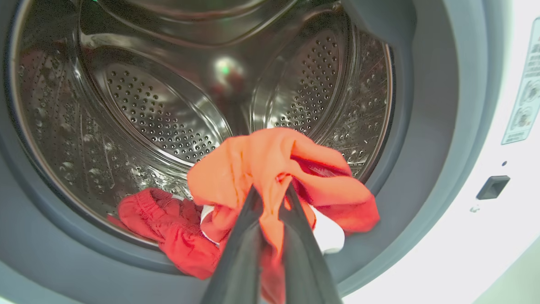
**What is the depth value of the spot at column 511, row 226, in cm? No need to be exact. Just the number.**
16

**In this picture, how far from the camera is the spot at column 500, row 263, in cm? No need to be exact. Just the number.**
18

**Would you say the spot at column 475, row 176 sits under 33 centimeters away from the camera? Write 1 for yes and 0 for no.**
1

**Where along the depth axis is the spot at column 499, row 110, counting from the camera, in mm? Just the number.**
119

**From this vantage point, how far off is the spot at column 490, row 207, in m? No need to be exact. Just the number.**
0.16

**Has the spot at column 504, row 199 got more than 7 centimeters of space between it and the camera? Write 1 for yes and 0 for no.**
1

